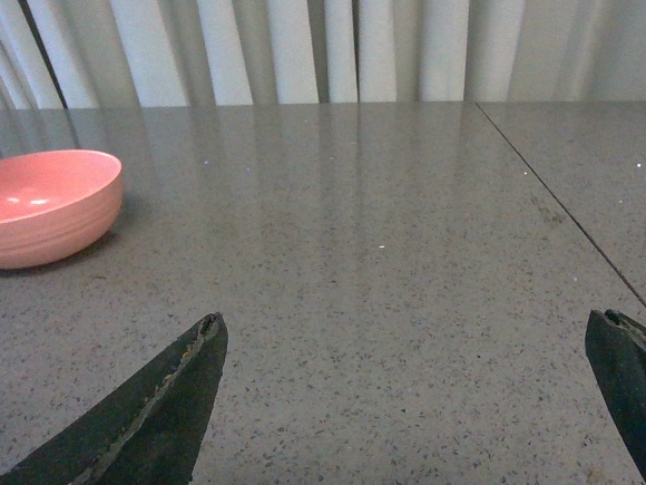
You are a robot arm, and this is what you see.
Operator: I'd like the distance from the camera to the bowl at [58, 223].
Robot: Around 29.0 cm.
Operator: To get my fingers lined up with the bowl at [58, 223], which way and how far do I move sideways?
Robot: 20.6 cm to the left.
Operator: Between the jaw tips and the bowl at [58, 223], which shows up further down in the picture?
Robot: The jaw tips.
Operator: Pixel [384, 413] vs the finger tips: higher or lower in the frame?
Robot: Lower.
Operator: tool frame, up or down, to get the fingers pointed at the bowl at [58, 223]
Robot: Down.
